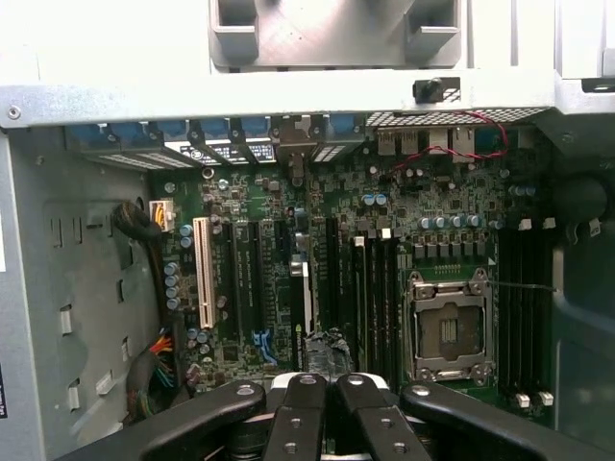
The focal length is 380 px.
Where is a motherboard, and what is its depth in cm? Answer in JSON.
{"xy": [356, 263], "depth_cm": 29.9}
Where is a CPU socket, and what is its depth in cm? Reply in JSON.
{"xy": [452, 326], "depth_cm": 31.4}
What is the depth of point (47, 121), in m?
0.145
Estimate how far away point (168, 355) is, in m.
0.281
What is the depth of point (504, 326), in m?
0.317
